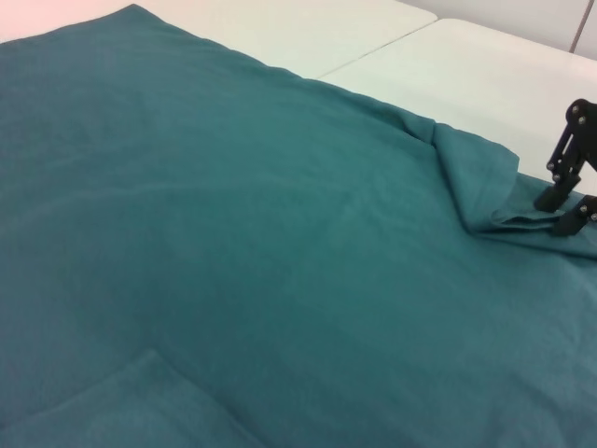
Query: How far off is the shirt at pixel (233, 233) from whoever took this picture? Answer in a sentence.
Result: It's about 39.8 centimetres away.
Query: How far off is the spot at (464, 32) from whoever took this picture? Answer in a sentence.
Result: It's about 77.8 centimetres away.
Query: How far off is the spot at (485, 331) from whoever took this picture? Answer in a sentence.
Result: It's about 34.4 centimetres away.
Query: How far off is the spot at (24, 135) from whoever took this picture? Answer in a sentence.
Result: It's about 47.8 centimetres away.
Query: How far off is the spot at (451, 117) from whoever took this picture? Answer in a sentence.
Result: It's about 57.2 centimetres away.
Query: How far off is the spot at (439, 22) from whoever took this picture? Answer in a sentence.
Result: It's about 80.1 centimetres away.
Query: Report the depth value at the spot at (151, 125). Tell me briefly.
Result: Estimated at 50.8 centimetres.
